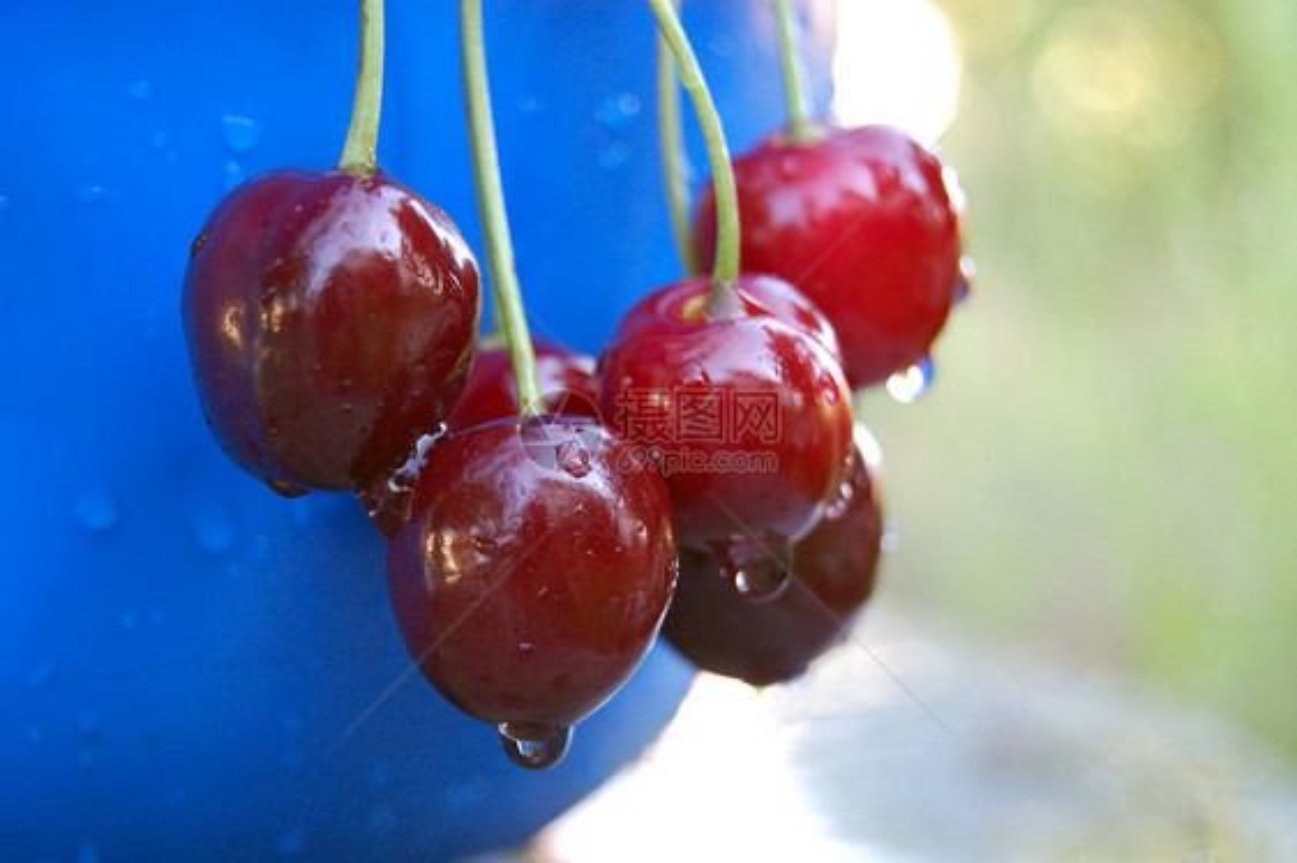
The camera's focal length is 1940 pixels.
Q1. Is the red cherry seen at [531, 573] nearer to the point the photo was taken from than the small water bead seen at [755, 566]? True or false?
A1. True

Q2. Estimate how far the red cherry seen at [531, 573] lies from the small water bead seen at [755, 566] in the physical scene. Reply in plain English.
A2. Straight-line distance, the small water bead seen at [755, 566] to the red cherry seen at [531, 573]: 2.6 centimetres.

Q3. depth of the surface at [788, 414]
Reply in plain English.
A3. The range from the camera to the surface at [788, 414] is 14.1 centimetres.

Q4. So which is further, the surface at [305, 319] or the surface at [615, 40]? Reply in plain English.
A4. When the surface at [305, 319] and the surface at [615, 40] are compared by camera distance, the farther is the surface at [615, 40].

